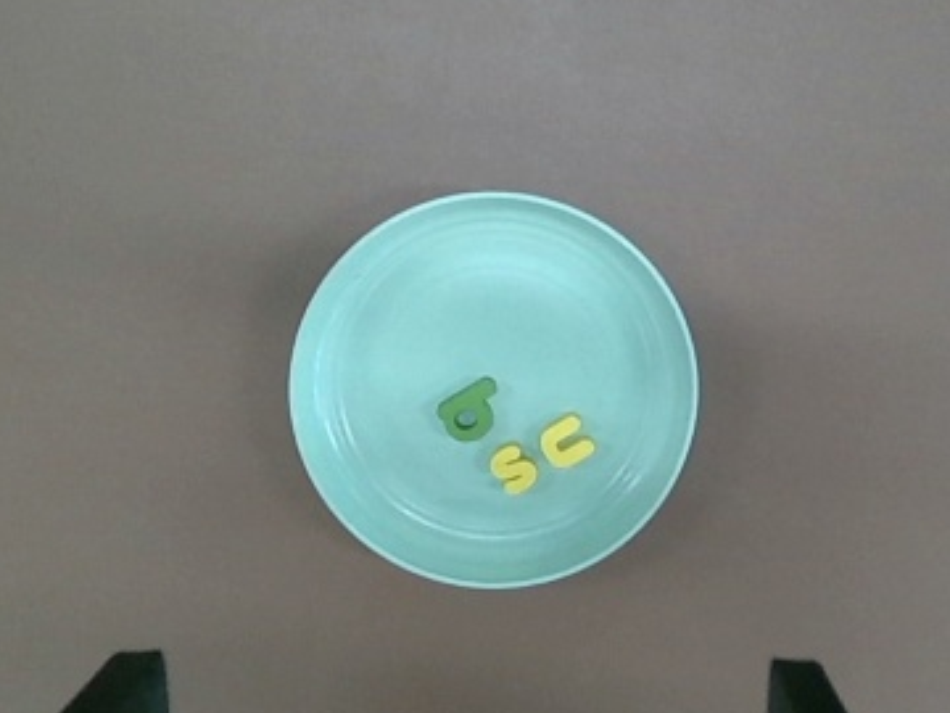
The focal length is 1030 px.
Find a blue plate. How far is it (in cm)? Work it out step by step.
Location: (494, 360)
Edge pixels: (291, 390), (697, 390)
Size in pixels = 697 − 291 = 406 px
Real size ≈ 19.7 cm
Distance = focal length × real size ÷ size in pixels = 1030 × 19.7 ÷ 406 = 50.0 cm
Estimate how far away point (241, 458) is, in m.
0.526
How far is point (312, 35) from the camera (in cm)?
49.3
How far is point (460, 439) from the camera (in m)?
0.519
